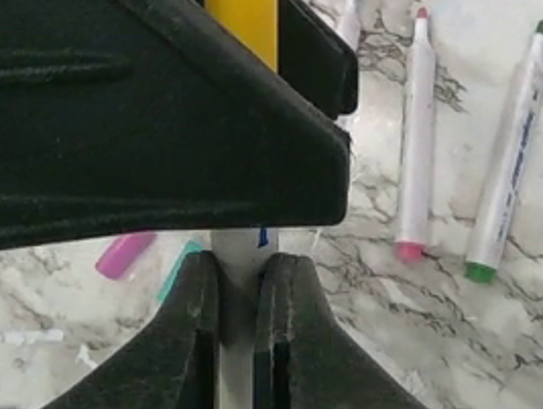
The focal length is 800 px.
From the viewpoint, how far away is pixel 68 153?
0.111 meters

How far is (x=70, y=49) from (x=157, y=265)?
284mm

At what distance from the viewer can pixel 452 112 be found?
0.342m

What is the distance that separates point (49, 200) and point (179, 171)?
0.019 meters

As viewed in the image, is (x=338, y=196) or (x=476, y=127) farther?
(x=476, y=127)

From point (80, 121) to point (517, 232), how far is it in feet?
0.821

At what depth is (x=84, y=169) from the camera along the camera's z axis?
0.369 ft

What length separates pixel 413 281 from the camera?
336mm

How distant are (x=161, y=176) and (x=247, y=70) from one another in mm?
19

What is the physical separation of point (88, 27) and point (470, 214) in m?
0.254

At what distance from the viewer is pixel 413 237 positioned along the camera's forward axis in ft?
1.078

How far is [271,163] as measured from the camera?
0.110 m

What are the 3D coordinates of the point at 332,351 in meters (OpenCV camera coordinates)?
(0.007, 0.017, 0.096)

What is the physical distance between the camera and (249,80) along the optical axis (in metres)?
0.106

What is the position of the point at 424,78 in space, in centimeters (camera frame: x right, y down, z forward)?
(6.6, -5.4, 34.2)

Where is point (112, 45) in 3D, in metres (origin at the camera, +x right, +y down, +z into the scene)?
(-0.021, -0.021, 0.104)

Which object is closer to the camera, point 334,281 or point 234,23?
point 234,23

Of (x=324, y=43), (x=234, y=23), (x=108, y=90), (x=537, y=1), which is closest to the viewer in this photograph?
(x=108, y=90)

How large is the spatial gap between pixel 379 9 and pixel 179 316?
0.282 metres

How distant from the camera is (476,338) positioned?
32.3cm

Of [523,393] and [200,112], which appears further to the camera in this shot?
[523,393]

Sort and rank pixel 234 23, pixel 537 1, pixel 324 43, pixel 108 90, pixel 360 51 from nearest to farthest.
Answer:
pixel 108 90, pixel 234 23, pixel 324 43, pixel 537 1, pixel 360 51

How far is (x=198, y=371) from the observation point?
0.303 feet
